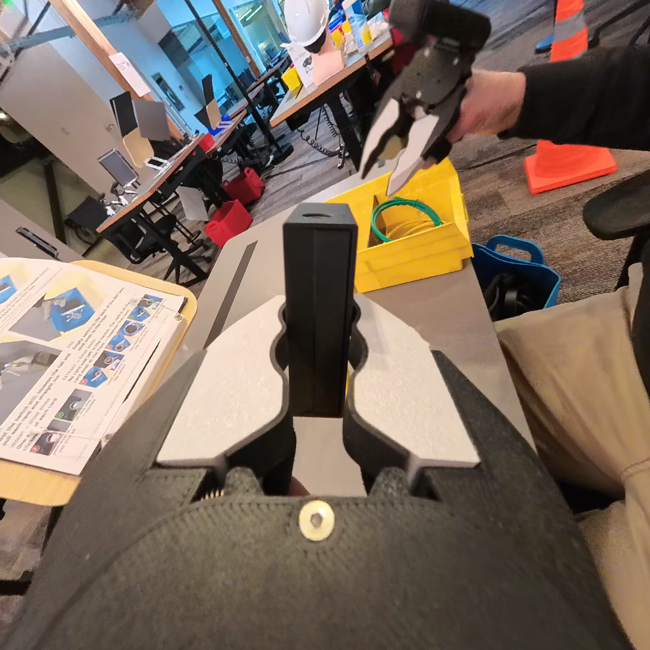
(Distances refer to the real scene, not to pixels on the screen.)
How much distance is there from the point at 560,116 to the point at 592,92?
0.097ft

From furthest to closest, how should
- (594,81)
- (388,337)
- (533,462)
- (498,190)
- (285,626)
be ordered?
1. (498,190)
2. (594,81)
3. (388,337)
4. (533,462)
5. (285,626)

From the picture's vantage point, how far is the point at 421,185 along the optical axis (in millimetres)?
550

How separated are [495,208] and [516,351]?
140.2 cm

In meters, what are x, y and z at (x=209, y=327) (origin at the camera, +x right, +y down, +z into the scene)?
(-0.312, 0.006, 0.764)

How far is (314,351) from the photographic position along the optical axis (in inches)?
4.47

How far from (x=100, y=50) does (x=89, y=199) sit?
7.700 feet

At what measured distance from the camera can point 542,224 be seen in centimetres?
128.6

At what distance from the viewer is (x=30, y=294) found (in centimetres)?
43.5

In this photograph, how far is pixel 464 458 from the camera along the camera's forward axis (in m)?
0.063

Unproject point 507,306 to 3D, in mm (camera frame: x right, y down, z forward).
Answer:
(564, -60, 908)

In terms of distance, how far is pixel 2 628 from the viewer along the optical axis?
1.448 metres

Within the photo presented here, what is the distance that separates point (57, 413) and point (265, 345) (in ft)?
1.430

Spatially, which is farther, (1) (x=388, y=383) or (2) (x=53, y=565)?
(1) (x=388, y=383)

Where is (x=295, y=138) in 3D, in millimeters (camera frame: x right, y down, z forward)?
(-469, -2892, 4405)

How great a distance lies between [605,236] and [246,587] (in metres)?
0.439

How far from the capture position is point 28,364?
383mm

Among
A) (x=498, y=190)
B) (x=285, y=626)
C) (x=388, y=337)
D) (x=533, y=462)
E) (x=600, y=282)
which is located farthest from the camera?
(x=498, y=190)

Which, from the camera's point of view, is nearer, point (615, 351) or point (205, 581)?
point (205, 581)

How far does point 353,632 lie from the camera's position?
0.127ft

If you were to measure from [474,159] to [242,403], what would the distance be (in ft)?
7.384

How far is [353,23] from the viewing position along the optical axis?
1449 millimetres

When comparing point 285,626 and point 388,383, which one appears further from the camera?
point 388,383
